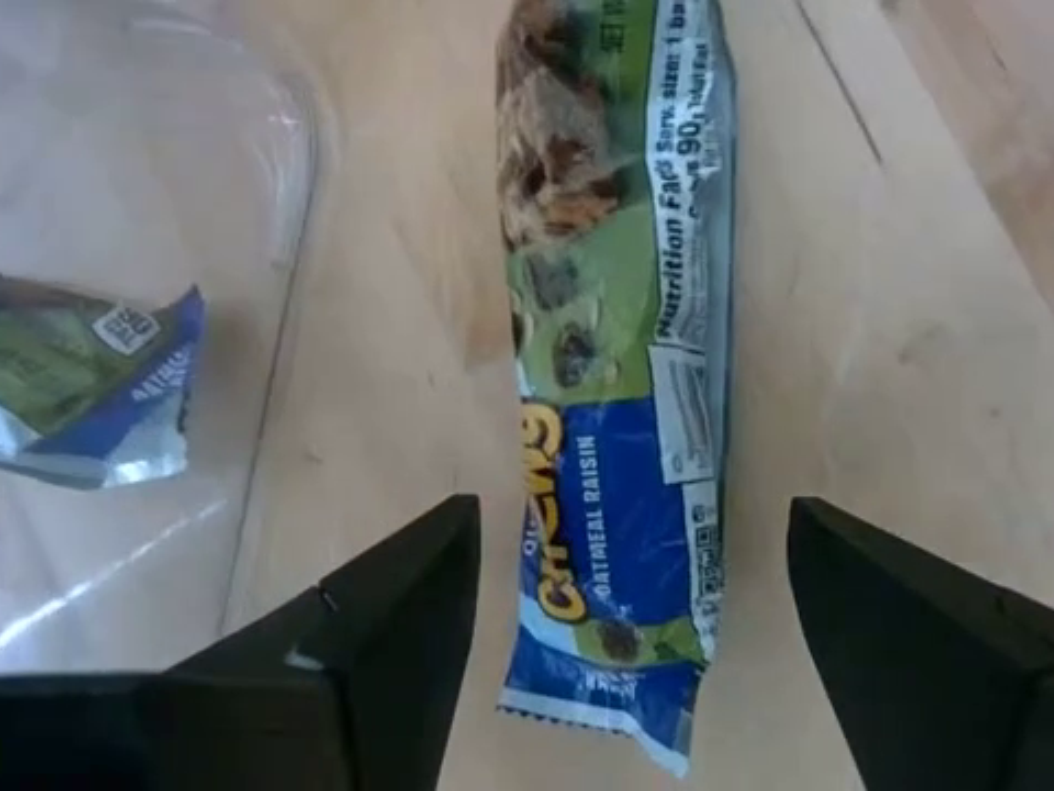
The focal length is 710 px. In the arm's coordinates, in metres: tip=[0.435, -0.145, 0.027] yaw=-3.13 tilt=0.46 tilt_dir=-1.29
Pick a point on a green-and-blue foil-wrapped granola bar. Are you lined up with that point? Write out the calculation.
Green-and-blue foil-wrapped granola bar: at (618, 376)
Going straight down, the gripper lands at: (636, 526)
Error right in the image ≈ -0.002 m
Error up in the image ≈ 0.021 m
Image right, in the arm's axes = (cos(yaw), sin(yaw)) = (cos(-3.13), sin(-3.13)) = (-1.000, -0.012)
Image up, in the arm's axes = (-sin(yaw), cos(yaw)) = (0.012, -1.000)
Move = error right × image right + error up × image up = -0.002 × (-1.000, -0.012) + 0.021 × (0.012, -1.000) = (0.002, -0.021) m
Target = tip + move = (0.435, -0.145) + (0.002, -0.021) = (0.437, -0.166) m
Length of the move = √(0.002² + (-0.021)²) = 0.021 m
Lined up (within 0.02 m)? 0.021 ≥ 0.02, so no
